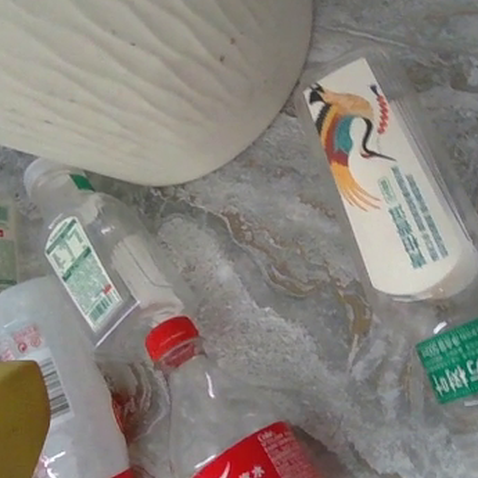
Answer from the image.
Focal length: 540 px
(1) So that the arms' paths don't cross, which object should the right-hand arm in the image handle, the cream-labelled bottle seen at (x=398, y=193) or the red-capped cola bottle seen at (x=245, y=463)?
Solution: the cream-labelled bottle
(2) Which of the cream-labelled bottle seen at (x=398, y=193) or the red-capped cola bottle seen at (x=245, y=463) would a right-to-left scan of the image pass over first?
Solution: the cream-labelled bottle
